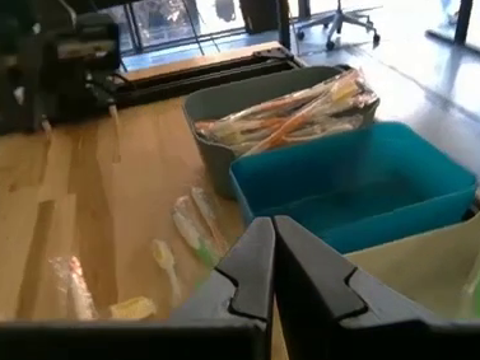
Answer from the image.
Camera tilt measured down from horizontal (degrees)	36
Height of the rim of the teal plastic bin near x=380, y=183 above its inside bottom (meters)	0.068
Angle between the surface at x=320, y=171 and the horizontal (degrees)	81
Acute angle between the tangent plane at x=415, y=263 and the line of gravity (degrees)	6
